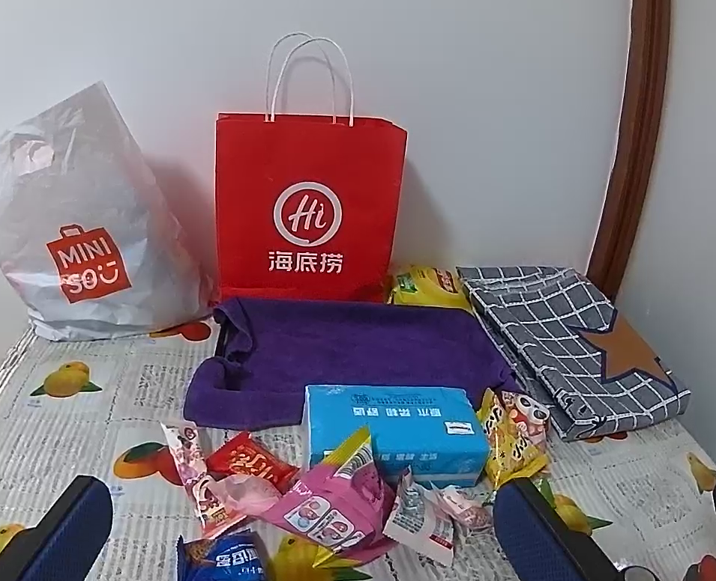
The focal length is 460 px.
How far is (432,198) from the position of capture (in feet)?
2.359

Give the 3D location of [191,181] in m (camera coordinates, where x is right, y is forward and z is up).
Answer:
(-0.235, 0.623, 0.163)

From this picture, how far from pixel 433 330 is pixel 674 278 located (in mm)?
460

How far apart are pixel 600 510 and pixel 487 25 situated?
2.173 feet

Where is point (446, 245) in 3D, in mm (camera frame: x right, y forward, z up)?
(148, 762, 77)

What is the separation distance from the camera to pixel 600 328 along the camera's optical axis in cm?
65.6

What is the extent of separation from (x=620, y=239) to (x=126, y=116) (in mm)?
859

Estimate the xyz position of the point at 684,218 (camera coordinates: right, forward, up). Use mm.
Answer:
(561, 639, 140)

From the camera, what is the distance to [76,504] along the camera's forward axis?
0.077 meters

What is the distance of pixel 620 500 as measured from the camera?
0.384m

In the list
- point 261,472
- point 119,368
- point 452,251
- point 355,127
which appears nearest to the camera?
point 261,472

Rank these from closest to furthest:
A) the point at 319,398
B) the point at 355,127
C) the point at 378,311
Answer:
the point at 319,398 < the point at 355,127 < the point at 378,311

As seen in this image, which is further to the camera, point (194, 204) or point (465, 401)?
point (194, 204)

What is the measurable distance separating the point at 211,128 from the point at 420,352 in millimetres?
418

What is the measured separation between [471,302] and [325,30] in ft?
1.441

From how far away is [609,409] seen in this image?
0.479m

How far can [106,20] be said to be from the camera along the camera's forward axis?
0.486 meters

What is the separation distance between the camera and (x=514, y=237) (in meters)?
0.784

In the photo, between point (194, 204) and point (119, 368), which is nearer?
point (119, 368)

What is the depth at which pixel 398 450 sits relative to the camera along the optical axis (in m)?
0.353

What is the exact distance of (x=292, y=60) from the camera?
580 mm

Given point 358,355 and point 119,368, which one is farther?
point 358,355

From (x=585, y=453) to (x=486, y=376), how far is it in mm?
153
